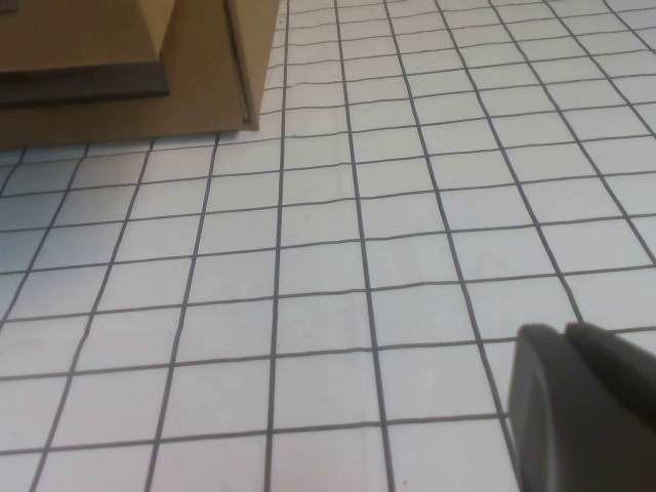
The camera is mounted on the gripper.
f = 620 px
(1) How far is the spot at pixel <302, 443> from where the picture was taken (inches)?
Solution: Its depth is about 10.1 inches.
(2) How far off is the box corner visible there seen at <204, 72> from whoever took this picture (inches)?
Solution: The depth is 17.0 inches.
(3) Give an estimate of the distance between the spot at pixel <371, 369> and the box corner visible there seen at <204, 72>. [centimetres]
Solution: About 25.5 centimetres apart.
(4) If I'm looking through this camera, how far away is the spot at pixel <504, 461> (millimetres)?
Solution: It's about 243 millimetres away.
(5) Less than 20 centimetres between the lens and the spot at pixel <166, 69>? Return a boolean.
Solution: false
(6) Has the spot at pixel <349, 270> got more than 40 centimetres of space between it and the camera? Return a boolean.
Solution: false
